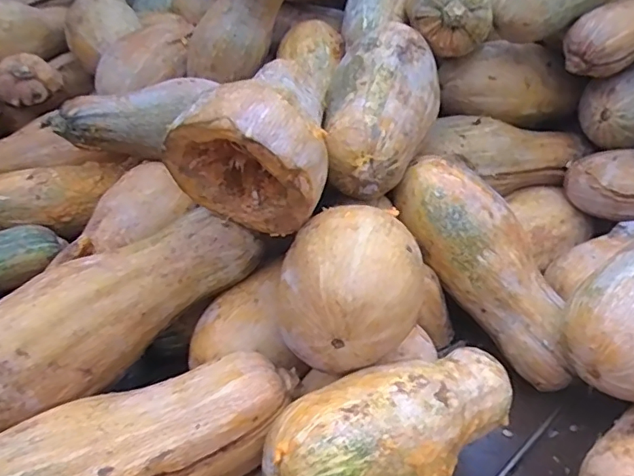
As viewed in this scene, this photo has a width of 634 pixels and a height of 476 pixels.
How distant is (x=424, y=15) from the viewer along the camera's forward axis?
24.77 inches

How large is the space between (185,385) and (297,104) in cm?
26.5

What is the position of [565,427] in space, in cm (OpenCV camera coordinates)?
(28.6, 21.8, 59.6)

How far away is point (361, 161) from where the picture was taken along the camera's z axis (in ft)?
1.813

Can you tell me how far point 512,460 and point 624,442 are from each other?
0.130m

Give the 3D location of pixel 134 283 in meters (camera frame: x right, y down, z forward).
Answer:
(-0.178, 0.044, 0.526)

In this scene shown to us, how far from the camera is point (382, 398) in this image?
408 millimetres

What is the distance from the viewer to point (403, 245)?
1.506ft

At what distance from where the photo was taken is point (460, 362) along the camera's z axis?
0.493 metres

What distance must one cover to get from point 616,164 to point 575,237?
0.374 ft

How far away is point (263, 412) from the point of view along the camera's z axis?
1.440 ft

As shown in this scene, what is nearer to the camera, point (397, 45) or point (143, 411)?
point (143, 411)

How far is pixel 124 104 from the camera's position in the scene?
799 mm

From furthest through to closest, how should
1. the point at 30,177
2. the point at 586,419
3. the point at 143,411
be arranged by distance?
the point at 30,177 → the point at 586,419 → the point at 143,411

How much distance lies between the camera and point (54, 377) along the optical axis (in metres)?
0.473

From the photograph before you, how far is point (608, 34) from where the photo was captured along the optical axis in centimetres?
62.3

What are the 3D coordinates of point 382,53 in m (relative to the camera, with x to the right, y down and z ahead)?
(0.079, -0.221, 0.619)

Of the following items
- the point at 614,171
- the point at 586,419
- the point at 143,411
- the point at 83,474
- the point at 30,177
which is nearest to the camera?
the point at 83,474

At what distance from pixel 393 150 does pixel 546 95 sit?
35.3 centimetres

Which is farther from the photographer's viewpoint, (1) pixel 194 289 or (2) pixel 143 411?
(1) pixel 194 289

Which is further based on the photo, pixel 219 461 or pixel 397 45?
pixel 397 45

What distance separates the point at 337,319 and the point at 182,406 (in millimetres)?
143

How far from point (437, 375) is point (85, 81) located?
0.856 meters
